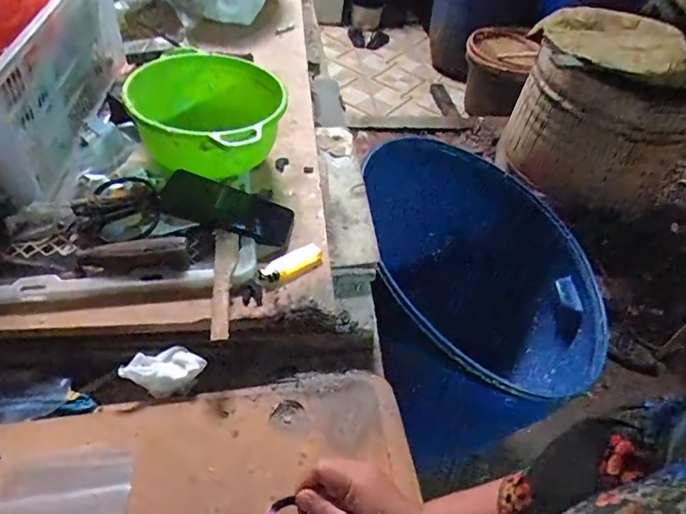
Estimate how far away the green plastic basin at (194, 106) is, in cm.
67.9
